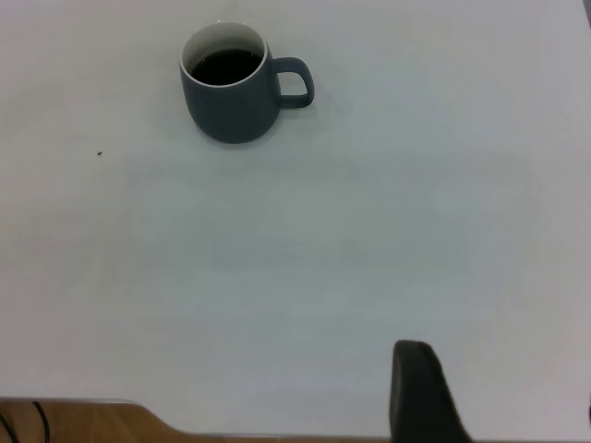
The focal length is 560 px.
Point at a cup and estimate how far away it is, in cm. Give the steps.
Position in the image: (231, 101)
Edge pixels: (207, 27), (271, 126)
Span in pixels = sqrt((271 - 207)**2 + (126 - 27)**2) = 118 px
Real span ~ 11.6 cm
Depth = focal length * real span / span in pixels = 560 * 11.6 / 118 = 55.1 cm
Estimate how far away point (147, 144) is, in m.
0.590
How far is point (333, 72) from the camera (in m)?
0.624
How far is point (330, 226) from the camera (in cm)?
54.0
